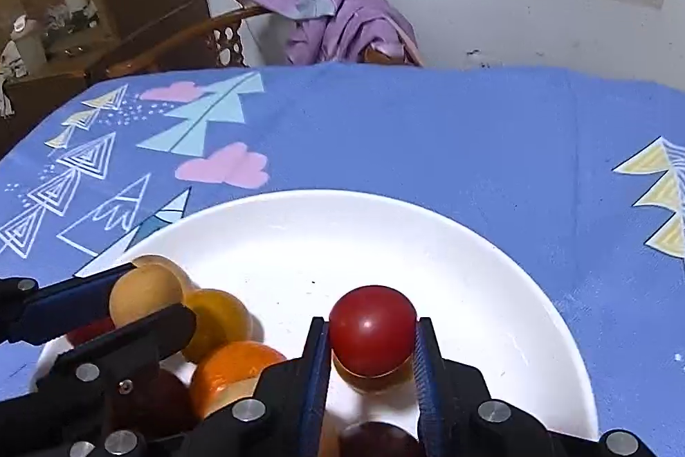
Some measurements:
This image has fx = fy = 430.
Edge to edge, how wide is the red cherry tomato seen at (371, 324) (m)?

0.025 m

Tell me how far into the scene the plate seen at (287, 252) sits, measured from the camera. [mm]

235 mm

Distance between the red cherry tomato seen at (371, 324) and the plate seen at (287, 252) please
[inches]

5.1 in

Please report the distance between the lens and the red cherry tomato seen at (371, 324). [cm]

11.6 cm

